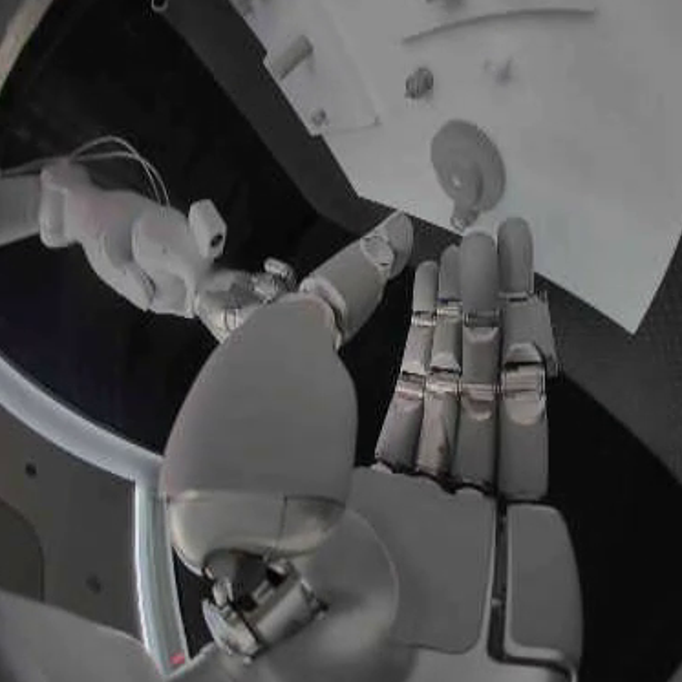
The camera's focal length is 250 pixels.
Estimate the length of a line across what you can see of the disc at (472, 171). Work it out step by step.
Physical span ≈ 5.8 cm
Edge pixels: (436, 134), (500, 199)
Span in pixels = √((500 − 436)² + (199 − 134)²) = 91 px
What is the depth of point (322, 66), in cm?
16.9
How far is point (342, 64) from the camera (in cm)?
15.7
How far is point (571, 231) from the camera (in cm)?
12.3
